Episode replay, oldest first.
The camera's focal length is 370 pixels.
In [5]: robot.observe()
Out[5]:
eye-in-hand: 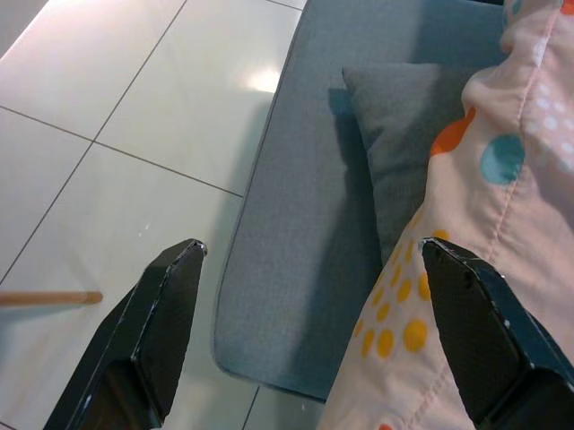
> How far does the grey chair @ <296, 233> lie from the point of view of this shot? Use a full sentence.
The camera is separated from the grey chair @ <296, 233> by 41.1 cm.
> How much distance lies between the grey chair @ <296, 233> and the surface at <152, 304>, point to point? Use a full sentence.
The grey chair @ <296, 233> and the surface at <152, 304> are 33.7 cm apart.
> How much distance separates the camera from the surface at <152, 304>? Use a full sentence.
The distance from the camera to the surface at <152, 304> is 7.6 cm.
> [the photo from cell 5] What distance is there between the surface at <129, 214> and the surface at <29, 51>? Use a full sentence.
The vector from the surface at <129, 214> to the surface at <29, 51> has a length of 57.8 cm.
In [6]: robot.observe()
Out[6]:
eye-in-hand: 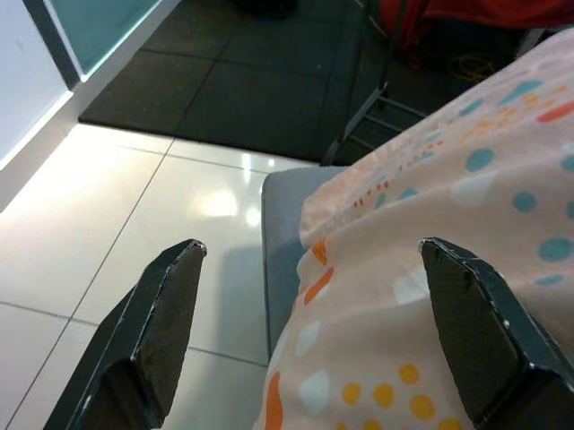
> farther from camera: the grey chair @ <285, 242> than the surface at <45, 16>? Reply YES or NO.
NO.
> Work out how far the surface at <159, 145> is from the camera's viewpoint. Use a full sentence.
The camera sees the surface at <159, 145> at a depth of 118.0 cm.
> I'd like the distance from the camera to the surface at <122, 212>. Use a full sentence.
Looking through the camera, the surface at <122, 212> is about 102.7 cm away.
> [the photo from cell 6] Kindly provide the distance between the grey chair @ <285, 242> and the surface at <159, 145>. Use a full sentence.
In the real scene, the grey chair @ <285, 242> and the surface at <159, 145> are separated by 76.2 cm, point to point.
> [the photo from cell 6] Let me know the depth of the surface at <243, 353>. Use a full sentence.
The surface at <243, 353> lies at roughly 85.7 cm from the camera.
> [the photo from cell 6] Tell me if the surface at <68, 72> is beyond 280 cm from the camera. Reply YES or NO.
NO.
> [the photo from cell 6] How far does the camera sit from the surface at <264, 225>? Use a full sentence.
The surface at <264, 225> has a depth from the camera of 63.2 cm.
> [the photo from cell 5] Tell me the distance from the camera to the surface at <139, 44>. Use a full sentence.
The depth at the surface at <139, 44> is 100.5 cm.
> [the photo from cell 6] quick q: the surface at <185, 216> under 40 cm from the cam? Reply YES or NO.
NO.
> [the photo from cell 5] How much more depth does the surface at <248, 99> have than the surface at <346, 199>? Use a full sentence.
Along the optical axis, the surface at <248, 99> lies beyond the surface at <346, 199> by 51.5 cm.
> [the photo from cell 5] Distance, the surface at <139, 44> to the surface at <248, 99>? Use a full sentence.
From the surface at <139, 44> to the surface at <248, 99> it is 36.0 cm.
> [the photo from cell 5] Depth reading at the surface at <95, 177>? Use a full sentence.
The z-distance from the camera to the surface at <95, 177> is 86.8 cm.
